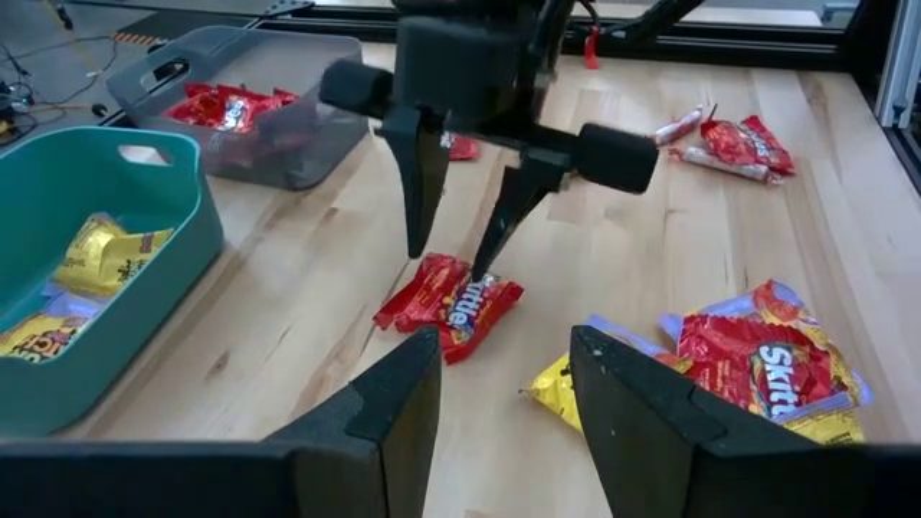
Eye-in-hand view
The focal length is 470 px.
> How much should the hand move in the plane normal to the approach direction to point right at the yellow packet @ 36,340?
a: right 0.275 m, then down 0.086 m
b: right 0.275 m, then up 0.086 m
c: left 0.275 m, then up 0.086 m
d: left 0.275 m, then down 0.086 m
d: left 0.275 m, then down 0.086 m
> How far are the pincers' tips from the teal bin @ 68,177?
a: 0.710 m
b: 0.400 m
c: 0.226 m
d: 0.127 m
b: 0.400 m
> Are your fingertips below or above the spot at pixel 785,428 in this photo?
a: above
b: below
a: above
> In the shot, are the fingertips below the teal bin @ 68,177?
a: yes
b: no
a: yes
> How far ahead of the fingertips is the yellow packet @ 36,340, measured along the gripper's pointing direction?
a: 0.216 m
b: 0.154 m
b: 0.154 m
